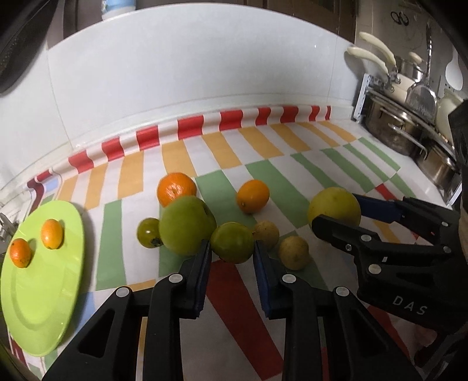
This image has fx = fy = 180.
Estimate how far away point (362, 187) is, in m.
0.220
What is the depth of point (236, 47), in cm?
22.9
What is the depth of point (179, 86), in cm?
24.8
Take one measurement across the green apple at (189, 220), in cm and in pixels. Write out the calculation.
Physical size ≈ 4.6 cm
Endpoints: (166, 246), (205, 203)
Apparent size = √((205 − 166)² + (246 − 203)²) = 58 px
